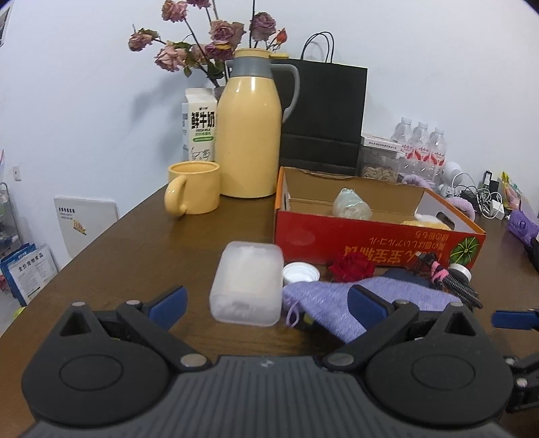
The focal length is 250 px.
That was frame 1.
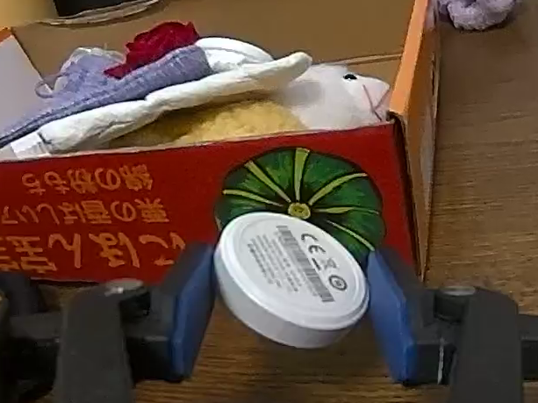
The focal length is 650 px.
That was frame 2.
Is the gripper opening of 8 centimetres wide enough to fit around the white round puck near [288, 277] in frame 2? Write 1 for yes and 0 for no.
1
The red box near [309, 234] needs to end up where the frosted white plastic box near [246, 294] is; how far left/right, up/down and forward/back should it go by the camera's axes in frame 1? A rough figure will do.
Left 7 centimetres, down 5 centimetres, back 8 centimetres
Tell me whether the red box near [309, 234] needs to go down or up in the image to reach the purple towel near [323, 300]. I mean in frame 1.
Down
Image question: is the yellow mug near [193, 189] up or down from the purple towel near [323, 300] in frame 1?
Up
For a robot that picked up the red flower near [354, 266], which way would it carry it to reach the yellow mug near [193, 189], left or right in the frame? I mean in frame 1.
Left
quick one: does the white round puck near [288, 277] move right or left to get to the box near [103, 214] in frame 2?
Left
